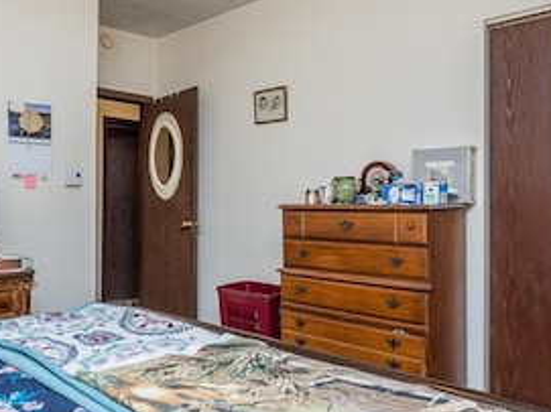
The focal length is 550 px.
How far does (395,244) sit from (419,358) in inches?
21.7

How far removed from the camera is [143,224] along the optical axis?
490 cm

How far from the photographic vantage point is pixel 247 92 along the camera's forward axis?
166 inches

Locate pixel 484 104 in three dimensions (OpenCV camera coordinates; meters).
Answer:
(1.05, -0.53, 3.10)

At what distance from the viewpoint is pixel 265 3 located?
4.09 m

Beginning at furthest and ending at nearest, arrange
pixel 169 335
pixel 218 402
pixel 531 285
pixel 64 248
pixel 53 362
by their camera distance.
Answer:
pixel 64 248 → pixel 531 285 → pixel 169 335 → pixel 53 362 → pixel 218 402

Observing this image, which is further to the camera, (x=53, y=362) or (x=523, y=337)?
(x=523, y=337)

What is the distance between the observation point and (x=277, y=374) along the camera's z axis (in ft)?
4.37

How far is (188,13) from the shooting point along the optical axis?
4.30m

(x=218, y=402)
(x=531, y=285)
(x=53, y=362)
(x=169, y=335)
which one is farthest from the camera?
(x=531, y=285)

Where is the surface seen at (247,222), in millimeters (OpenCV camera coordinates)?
(-251, 122, 4195)

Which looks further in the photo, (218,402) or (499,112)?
(499,112)

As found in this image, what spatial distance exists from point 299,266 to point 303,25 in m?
1.72

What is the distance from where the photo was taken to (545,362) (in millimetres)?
2773

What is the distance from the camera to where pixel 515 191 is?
2.88 meters

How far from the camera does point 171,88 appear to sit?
4.76 meters

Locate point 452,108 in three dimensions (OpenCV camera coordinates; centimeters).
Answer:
(93, -54, 322)

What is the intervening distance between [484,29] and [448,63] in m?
0.24

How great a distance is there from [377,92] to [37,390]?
109 inches

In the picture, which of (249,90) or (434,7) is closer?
(434,7)

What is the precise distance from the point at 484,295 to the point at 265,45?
2255mm

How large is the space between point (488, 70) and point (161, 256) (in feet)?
9.42

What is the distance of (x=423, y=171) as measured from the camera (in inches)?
128
